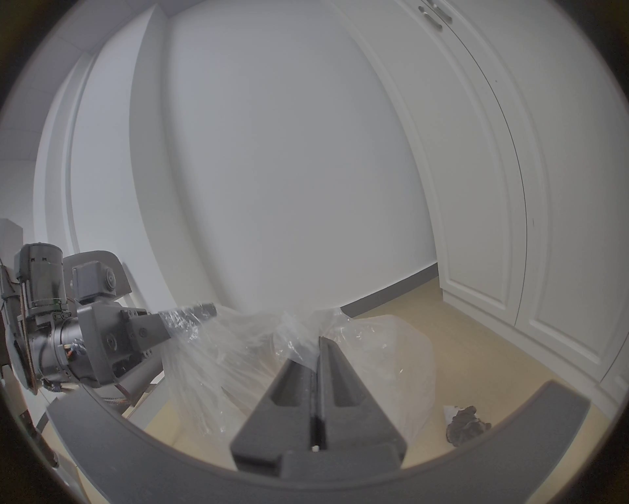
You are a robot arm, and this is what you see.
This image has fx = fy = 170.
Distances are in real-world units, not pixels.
Question: Tell me how far it is between the point at (312, 139) and the point at (305, 157).
Answer: Looks like 9.4 centimeters.

Question: Based on this photo, what's the distance between the point at (329, 246) and the point at (185, 165)?
Answer: 83.0 centimeters or so.

Question: Please report the distance between the lens and the point at (281, 221).
Answer: Estimated at 76.2 centimeters.

